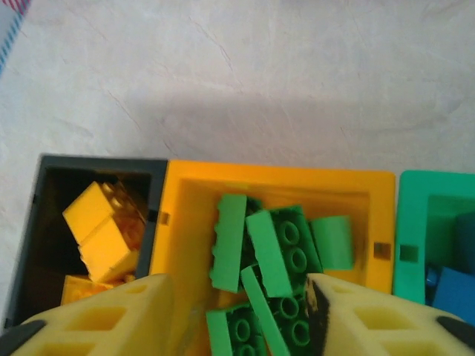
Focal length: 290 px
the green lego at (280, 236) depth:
164 millimetres
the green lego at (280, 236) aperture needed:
34 millimetres
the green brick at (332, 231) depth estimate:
159 millimetres
